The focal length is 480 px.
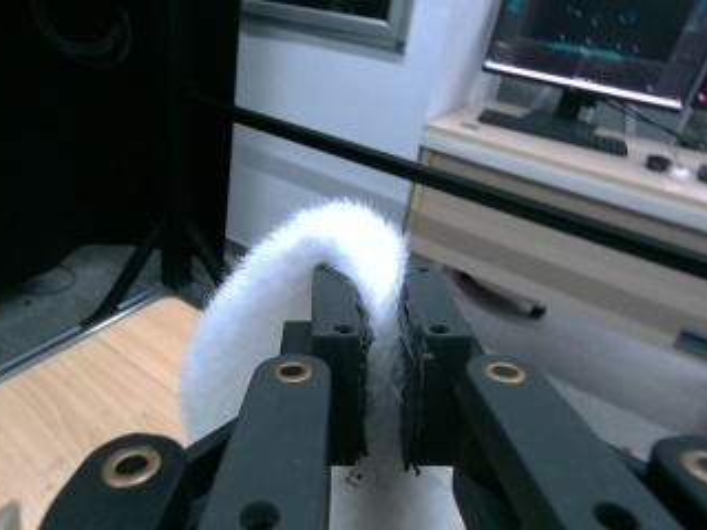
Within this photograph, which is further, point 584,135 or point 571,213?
point 584,135

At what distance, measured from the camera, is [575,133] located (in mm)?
1467

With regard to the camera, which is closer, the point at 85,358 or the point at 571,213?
the point at 85,358

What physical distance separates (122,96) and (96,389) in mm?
1199

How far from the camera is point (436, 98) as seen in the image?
1.36 metres

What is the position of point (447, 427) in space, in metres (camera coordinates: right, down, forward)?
(0.016, 0.027, 0.081)

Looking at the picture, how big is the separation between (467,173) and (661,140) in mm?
764

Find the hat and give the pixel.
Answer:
[272,288]

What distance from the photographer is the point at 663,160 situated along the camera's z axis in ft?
4.28

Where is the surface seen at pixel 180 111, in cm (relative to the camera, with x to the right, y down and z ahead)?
(-51.6, -45.7, 140.3)

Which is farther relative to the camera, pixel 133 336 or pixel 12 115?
pixel 12 115

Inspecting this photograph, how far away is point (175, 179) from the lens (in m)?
1.52

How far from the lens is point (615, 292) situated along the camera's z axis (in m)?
1.33

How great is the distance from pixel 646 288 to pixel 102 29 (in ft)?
5.36

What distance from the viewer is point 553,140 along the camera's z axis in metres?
1.43

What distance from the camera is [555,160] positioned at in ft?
4.12

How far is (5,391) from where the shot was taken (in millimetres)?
544

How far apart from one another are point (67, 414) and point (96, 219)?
4.190 feet
